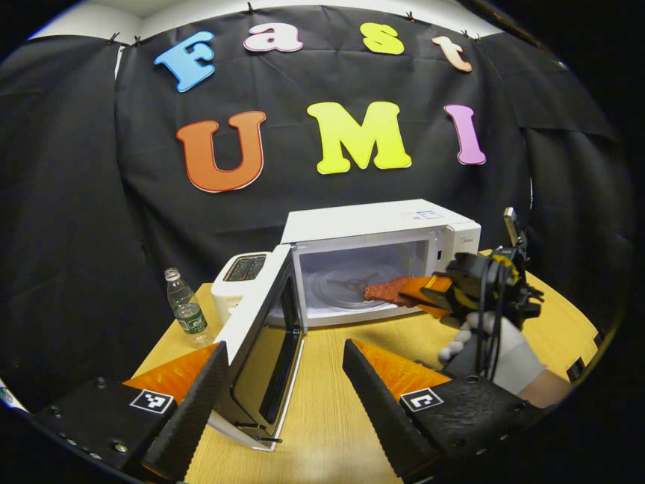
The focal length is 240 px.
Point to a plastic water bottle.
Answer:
(187, 308)

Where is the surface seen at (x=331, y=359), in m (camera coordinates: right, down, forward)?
(0.025, 0.263, 0.420)

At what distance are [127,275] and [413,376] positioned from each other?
0.880 m

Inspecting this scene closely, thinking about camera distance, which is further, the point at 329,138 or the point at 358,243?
the point at 329,138

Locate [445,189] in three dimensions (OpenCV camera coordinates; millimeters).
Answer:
(477, -224, 811)

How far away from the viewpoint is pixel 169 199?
26.06 inches

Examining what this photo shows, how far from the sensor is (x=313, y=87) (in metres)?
0.662

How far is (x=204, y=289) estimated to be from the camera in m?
0.707

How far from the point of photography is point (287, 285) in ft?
1.362

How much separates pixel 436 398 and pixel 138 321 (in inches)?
37.32

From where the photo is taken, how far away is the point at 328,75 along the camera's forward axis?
0.652m

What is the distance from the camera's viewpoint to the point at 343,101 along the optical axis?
0.695 meters

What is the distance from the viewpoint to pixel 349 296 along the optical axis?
0.564 m

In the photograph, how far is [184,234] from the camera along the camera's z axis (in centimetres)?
71.3

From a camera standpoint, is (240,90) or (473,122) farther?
(473,122)

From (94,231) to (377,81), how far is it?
3.743ft

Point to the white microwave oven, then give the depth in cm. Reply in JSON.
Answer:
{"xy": [382, 226], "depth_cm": 45.3}

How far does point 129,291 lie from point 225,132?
710 millimetres

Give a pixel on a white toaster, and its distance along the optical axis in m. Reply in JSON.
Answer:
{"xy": [239, 275], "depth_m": 0.479}
